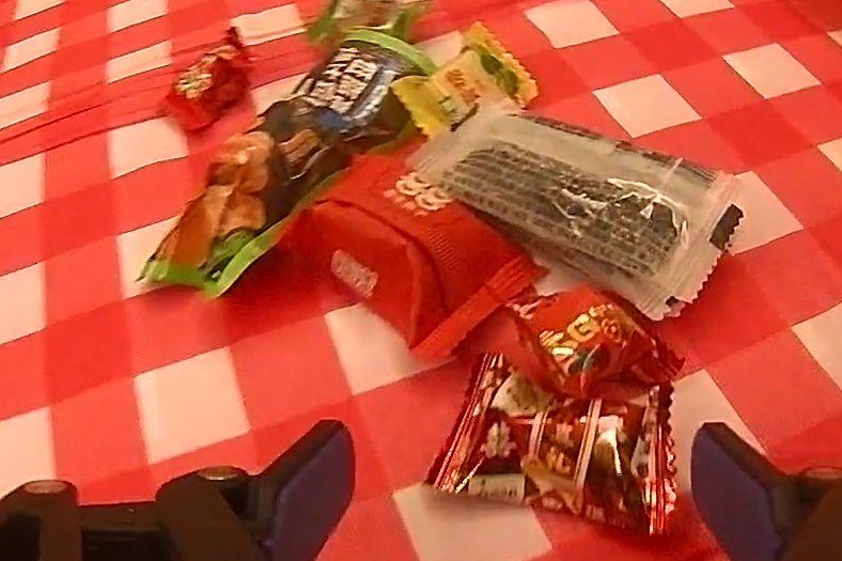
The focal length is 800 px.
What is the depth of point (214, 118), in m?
0.258
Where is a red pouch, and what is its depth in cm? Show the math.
Position in the image: (409, 238)
Opposite edges: (330, 188), (491, 323)
Size in pixels = sqrt((491 - 330)^2 + (323 - 188)^2) = 210 px
True size: about 5.5 cm
Depth = focal length * true size / size in pixels = 800 * 5.5 / 210 = 21.0 cm
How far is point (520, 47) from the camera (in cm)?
28.8
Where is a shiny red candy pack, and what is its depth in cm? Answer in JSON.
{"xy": [560, 455], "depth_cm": 16.3}
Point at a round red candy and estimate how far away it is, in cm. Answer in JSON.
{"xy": [592, 340], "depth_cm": 17.2}
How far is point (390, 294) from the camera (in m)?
0.198
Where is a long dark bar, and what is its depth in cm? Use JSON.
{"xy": [285, 160], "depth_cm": 21.7}
